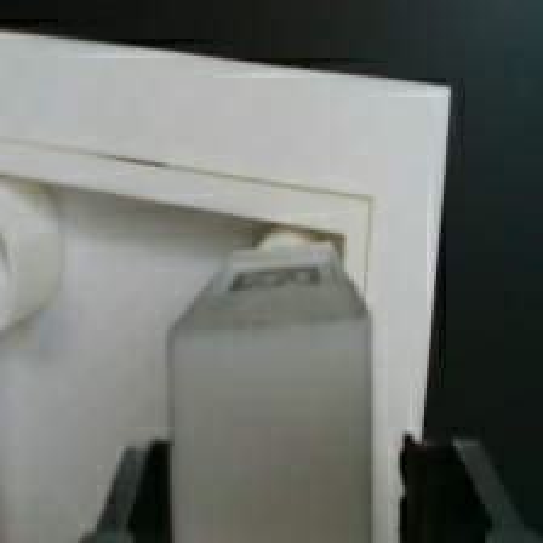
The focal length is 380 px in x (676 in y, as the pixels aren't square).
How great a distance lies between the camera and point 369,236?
4.80 inches

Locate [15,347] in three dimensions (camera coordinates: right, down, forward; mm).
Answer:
(-118, 21, 174)

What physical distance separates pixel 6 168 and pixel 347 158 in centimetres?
12.2

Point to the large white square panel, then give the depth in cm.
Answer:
(146, 316), 16.3 cm

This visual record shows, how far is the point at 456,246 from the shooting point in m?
0.14

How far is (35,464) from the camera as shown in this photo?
179 mm

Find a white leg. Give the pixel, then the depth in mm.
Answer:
(275, 389), 70 mm

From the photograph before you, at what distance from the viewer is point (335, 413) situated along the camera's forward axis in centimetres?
6.9

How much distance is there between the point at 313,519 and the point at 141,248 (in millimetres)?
114

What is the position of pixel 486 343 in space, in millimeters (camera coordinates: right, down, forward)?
(81, 16, 147)

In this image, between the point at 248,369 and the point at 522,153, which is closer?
the point at 248,369

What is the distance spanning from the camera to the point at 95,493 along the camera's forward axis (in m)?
0.18

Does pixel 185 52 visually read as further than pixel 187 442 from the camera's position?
Yes

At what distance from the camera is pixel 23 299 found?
5.81 inches

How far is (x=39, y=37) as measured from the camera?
0.431ft

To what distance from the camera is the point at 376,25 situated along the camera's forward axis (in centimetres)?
14.1

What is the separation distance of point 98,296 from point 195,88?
7.6 centimetres

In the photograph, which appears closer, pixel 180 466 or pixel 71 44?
pixel 180 466

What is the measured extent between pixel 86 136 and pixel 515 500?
0.588ft
